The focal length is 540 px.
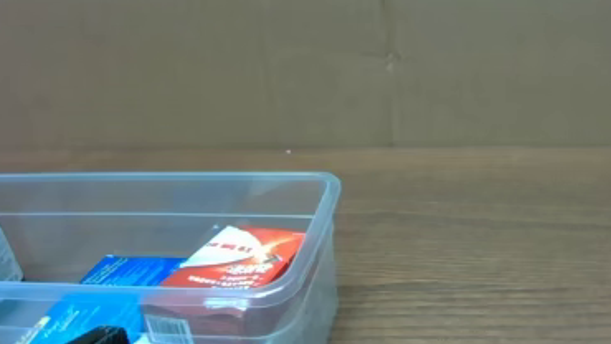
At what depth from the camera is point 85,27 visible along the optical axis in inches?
27.90

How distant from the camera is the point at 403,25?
593 millimetres

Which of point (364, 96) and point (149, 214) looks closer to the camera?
point (149, 214)

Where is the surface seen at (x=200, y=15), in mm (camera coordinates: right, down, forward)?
(-122, -187, 658)

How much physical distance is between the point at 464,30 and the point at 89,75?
0.48 m

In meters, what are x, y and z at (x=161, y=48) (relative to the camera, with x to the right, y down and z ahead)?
(-0.176, -0.153, 0.691)

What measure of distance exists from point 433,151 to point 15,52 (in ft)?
1.84

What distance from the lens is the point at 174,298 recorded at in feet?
0.91

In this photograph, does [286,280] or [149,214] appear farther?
[149,214]

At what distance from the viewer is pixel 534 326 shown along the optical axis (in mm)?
342

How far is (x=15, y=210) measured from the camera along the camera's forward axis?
0.46m

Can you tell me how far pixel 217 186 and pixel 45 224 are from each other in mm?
162

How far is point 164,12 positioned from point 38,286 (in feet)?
1.47

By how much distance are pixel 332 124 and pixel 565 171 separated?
28.0 centimetres

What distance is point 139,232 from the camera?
1.447 feet

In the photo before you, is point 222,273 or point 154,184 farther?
point 154,184

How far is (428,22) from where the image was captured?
583mm

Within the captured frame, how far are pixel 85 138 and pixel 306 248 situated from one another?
1.916ft

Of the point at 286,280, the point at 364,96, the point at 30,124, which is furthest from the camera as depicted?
the point at 30,124

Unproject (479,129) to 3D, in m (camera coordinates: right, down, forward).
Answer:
(0.208, -0.050, 0.615)

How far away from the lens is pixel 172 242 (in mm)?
436

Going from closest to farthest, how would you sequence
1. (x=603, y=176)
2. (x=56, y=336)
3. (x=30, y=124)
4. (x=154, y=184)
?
(x=56, y=336)
(x=154, y=184)
(x=603, y=176)
(x=30, y=124)

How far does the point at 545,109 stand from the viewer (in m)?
0.58
